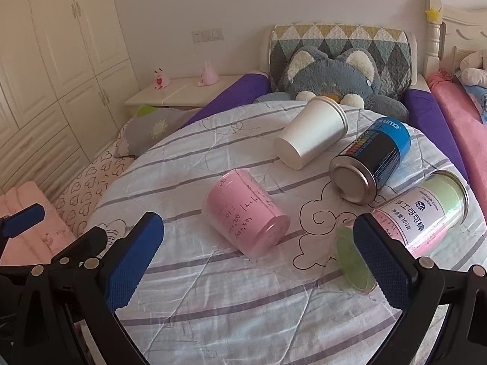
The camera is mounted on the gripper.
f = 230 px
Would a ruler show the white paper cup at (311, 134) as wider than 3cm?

yes

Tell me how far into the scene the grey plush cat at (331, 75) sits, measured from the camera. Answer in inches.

32.3in

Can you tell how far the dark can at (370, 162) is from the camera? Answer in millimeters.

212mm

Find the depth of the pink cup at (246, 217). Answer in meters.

0.189m

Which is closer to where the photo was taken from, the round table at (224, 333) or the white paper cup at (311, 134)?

the round table

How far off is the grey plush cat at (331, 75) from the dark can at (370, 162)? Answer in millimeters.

702mm

